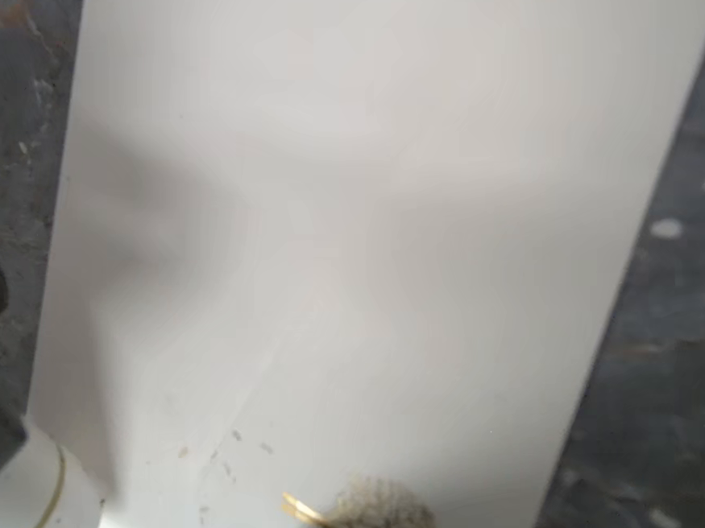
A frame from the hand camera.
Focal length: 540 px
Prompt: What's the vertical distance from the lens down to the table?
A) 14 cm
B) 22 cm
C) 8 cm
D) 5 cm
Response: C) 8 cm

